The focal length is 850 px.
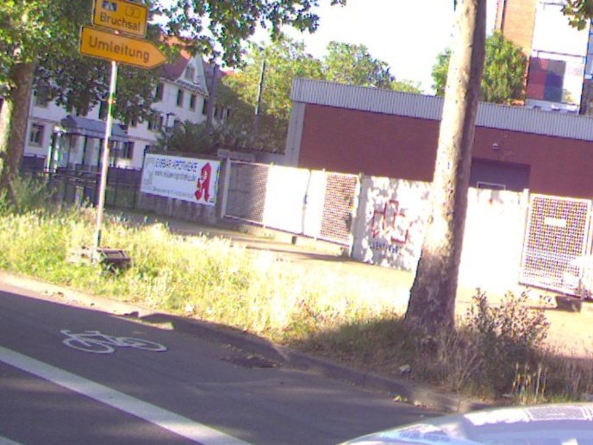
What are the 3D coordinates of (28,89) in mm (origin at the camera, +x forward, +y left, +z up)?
(17606, 4837, 2413)

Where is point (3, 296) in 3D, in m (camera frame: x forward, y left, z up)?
(10.01, 2.99, -0.75)

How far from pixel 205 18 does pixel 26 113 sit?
16.6 ft

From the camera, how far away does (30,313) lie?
9.17 metres

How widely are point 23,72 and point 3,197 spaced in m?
3.79

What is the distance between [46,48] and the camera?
17288 mm

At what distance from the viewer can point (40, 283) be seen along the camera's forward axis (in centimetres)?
1097

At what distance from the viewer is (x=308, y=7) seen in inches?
738

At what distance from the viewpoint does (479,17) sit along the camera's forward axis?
7880mm

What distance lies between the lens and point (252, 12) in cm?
2023

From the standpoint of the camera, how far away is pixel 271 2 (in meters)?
21.2

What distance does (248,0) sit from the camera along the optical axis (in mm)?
20208

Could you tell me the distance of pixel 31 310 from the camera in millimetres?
9364

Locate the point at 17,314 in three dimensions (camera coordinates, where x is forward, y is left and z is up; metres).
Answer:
(8.95, 2.56, -0.84)

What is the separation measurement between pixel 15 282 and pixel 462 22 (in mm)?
6337

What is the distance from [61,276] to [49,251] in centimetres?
180

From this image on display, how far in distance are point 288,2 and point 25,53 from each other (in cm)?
602

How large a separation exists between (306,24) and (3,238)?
8.34 m
